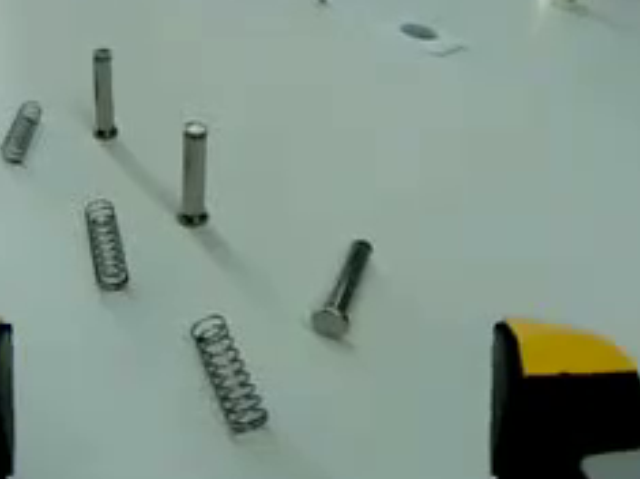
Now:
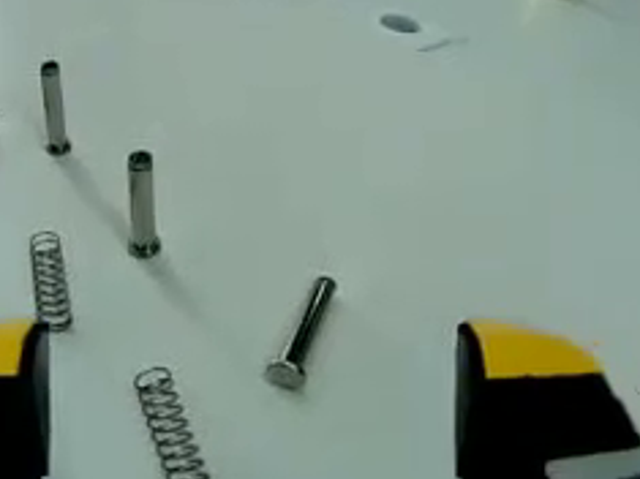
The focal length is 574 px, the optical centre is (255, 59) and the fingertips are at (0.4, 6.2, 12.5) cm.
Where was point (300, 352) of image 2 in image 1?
[344, 302]
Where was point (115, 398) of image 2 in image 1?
[172, 348]
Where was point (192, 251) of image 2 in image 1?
[235, 223]
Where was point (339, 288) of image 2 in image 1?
[373, 252]
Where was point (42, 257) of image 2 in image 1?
[96, 224]
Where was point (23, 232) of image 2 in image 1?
[76, 203]
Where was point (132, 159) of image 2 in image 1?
[187, 129]
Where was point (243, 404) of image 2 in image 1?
[291, 355]
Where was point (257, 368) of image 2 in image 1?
[303, 319]
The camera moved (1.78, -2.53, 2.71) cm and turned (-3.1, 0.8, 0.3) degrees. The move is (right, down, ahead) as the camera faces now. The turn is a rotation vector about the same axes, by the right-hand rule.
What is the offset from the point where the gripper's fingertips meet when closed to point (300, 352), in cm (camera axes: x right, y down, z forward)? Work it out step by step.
Same point in image 1: (344, 302)
Lens distortion: too large to triangulate
Depth by eye ≈ 21.4 cm
Right of the camera ≈ 1.9 cm
Down from the camera ≈ 12.1 cm
From the fingertips = (right, down, depth) − fingertips = (1.9, 12.1, 21.4) − (0.4, 6.2, 12.5) = (1.5, 5.9, 8.9) cm
Between the fingers? no
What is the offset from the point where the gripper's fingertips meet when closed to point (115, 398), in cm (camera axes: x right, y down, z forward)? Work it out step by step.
Same point in image 1: (172, 348)
Lens distortion: too large to triangulate
Depth by eye ≈ 19.6 cm
Right of the camera ≈ -5.6 cm
Down from the camera ≈ 13.6 cm
From the fingertips = (right, down, depth) − fingertips = (-5.6, 13.6, 19.6) − (0.4, 6.2, 12.5) = (-6.0, 7.4, 7.1) cm
Between the fingers? no
